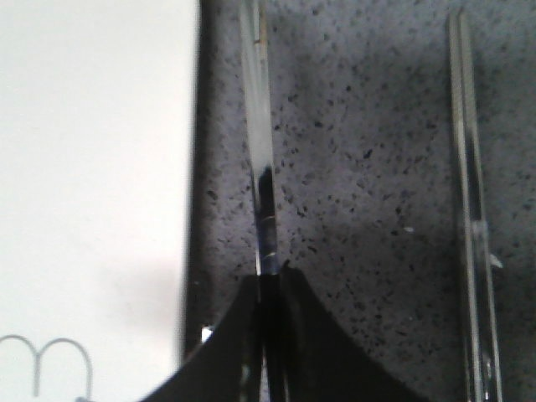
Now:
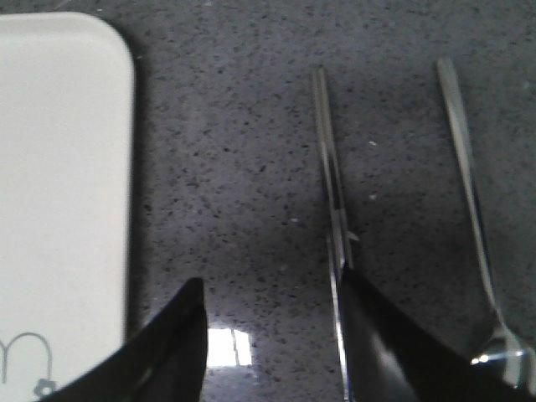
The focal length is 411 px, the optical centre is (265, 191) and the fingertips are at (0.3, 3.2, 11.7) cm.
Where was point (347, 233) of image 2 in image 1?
[487, 256]
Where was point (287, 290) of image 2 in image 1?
[395, 324]
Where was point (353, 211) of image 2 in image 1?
[497, 225]
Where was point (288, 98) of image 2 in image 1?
[411, 55]
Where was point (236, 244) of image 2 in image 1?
[326, 254]
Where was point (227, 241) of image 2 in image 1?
[314, 249]
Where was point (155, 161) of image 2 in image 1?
[223, 133]
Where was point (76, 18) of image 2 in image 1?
out of view
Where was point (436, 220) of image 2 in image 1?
out of view
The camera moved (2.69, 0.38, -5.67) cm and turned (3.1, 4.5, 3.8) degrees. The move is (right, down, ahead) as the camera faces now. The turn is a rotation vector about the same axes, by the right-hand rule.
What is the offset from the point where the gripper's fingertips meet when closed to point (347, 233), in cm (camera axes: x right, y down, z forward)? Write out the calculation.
Match in image 1: (487, 256)
Lens distortion: small
Without the rotation = (487, 256) rotated by (-3.1, -4.5, -3.8) degrees = (453, 263)
Disparity in x = 453 - 347 = 106 px
Pixels from centre = 453 - 265 = 188 px
Depth = (focal length * move right - pixels from centre * move ahead) / disparity = (411 * 2.69 - 188 * (-5.67)) / 106 = (1105.59 - (-1065.96)) / 106 = 2171.55 / 106 = 20.5 cm
Right of the camera = (x - centre x) * depth / focal length = (347 - 265) * 20.5 / 411 = 4.1 cm
Down from the camera = (y - centre y) * depth / focal length = (233 - 191) * 20.5 / 411 = 2.1 cm
From the fingertips = (right, down, depth) - fingertips = (4.1, 2.1, 20.5) - (0.3, 3.2, 11.7) = (3.8, -1.1, 8.8) cm
Is that point where the fingertips would close? no
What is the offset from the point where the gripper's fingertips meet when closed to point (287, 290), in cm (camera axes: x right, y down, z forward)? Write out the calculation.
Match in image 1: (395, 324)
Lens distortion: small
Without the rotation = (395, 324) rotated by (-3.1, -4.5, -3.8) degrees = (371, 338)
Disparity in x = 371 - 287 = 84 px
Pixels from centre = 371 - 265 = 106 px
Depth = (focal length * move right - pixels from centre * move ahead) / disparity = (411 * 2.69 - 106 * (-5.67)) / 84 = (1105.59 - (-601.02)) / 84 = 1706.61 / 84 = 20.3 cm
Right of the camera = (x - centre x) * depth / focal length = (287 - 265) * 20.3 / 411 = 1.1 cm
Down from the camera = (y - centre y) * depth / focal length = (290 - 191) * 20.3 / 411 = 4.9 cm
From the fingertips = (right, down, depth) - fingertips = (1.1, 4.9, 20.3) - (0.3, 3.2, 11.7) = (0.8, 1.7, 8.6) cm
Is that point where the fingertips would close? no
